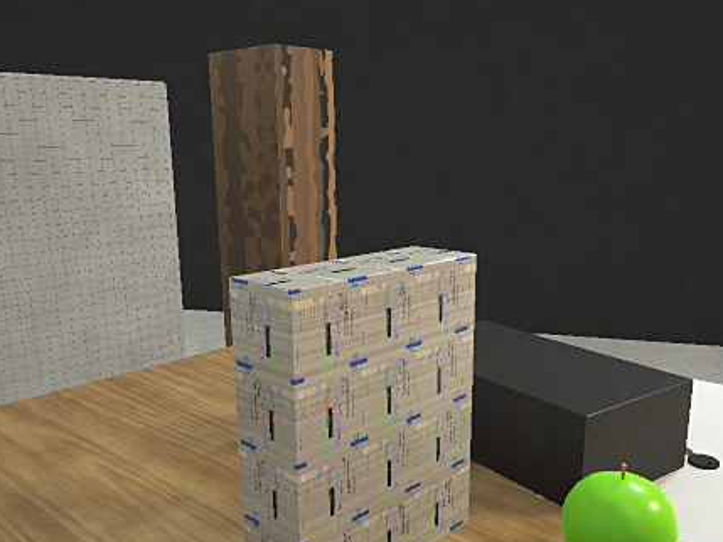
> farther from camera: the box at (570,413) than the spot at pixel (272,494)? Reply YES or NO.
YES.
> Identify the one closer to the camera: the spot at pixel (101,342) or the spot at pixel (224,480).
The spot at pixel (224,480).
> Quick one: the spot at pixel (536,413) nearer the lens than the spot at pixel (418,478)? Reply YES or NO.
NO.
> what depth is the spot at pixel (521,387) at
578mm.
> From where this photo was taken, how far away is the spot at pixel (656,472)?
585mm.
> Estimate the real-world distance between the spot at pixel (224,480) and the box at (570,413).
294mm.
